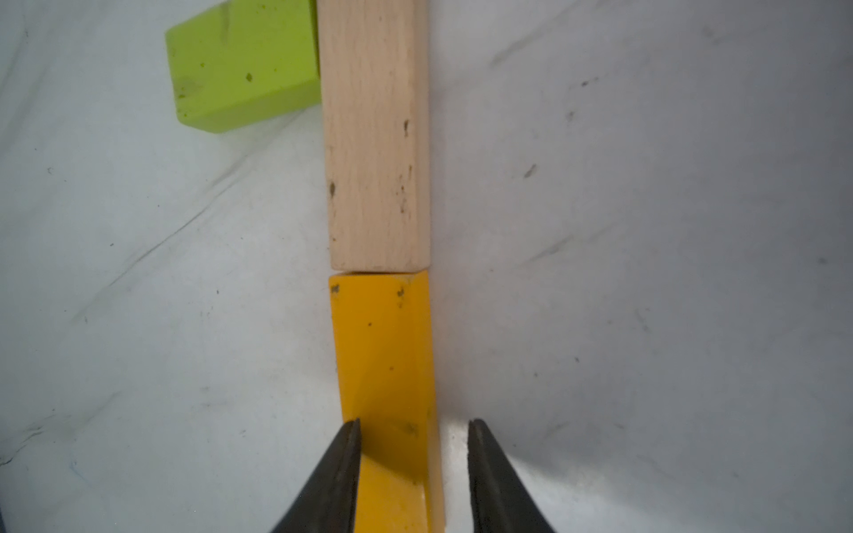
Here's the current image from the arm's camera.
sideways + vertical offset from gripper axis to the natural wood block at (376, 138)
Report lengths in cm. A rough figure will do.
1 left and 8 up
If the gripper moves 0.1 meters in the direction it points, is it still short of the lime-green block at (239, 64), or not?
nope
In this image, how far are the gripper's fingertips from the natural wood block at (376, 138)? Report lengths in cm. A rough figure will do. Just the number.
8
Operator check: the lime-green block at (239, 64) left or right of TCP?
left
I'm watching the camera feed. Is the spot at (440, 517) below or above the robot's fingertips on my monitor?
below
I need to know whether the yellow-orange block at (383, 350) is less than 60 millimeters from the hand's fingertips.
yep
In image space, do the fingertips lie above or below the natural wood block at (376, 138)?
below
